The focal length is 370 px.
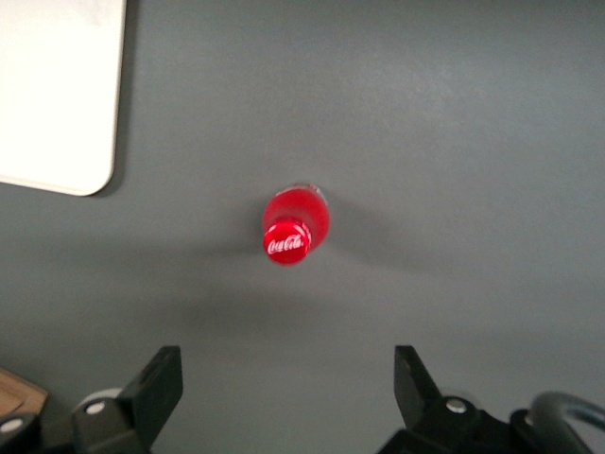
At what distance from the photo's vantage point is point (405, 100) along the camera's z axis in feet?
1.171

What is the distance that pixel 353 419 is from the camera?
41.7 cm

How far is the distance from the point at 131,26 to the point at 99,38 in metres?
0.034

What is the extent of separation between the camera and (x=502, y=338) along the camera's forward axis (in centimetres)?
39.6

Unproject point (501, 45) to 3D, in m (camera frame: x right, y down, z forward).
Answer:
(0.187, -0.175, 0.347)

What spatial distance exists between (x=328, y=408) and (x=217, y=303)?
0.575ft

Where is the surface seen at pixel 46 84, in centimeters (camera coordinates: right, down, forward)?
(-25.9, -14.2, 35.9)

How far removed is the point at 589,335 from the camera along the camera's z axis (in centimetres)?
39.3

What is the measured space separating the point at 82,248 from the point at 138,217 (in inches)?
2.85

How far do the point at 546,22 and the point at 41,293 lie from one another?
59.0 cm

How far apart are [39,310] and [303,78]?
383mm

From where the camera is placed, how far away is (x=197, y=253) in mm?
387

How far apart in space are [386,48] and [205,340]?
35.8 centimetres

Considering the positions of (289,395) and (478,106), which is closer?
(478,106)

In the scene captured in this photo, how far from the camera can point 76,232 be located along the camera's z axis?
385 millimetres

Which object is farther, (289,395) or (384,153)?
(289,395)

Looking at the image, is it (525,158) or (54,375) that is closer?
(525,158)

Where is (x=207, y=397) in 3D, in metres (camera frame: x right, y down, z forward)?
(-0.114, 0.196, 0.417)

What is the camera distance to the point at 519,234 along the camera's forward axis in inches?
14.81

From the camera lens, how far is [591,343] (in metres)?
0.395

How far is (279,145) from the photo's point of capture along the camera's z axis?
1.201 feet
